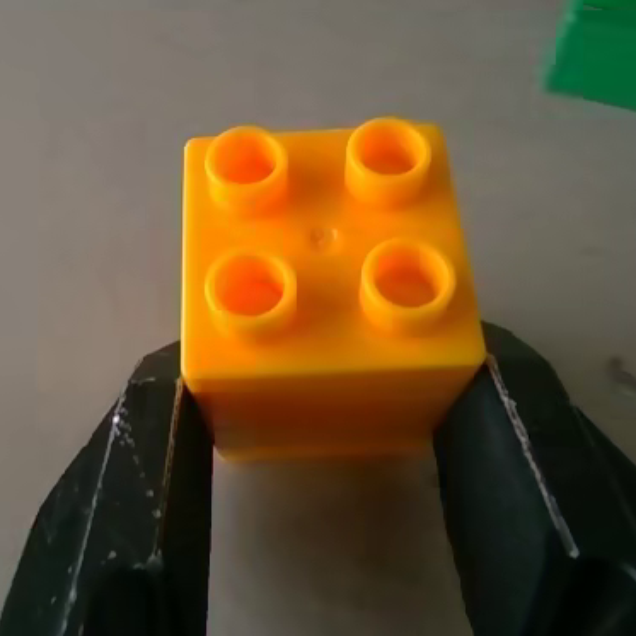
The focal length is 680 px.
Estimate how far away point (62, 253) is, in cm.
13.2
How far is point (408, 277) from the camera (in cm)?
7.8
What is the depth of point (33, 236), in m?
0.136
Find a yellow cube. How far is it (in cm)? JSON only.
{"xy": [333, 335], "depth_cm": 7.4}
